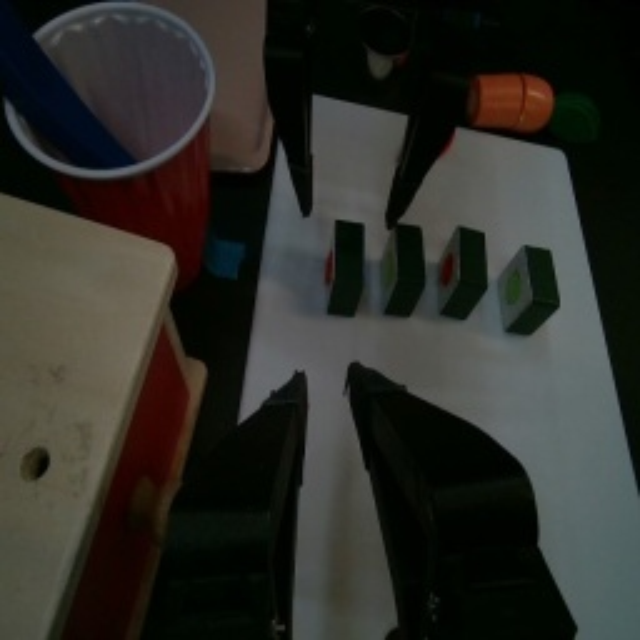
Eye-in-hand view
Q: Depth estimate for the spot at pixel (191, 321), please. Measure in mm.
A: The spot at pixel (191, 321) sits about 260 mm away.
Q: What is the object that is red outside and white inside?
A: A plastic cup
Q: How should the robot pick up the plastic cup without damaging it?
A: Grip it gently so its thin sides don't get crushed.
Q: How far away does the spot at (46, 103) sit from the point where this was shot, in mm?
A: It's about 177 mm away.
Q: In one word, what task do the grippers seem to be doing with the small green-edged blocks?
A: Arranging
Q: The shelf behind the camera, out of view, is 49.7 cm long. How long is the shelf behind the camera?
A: 49.7 cm
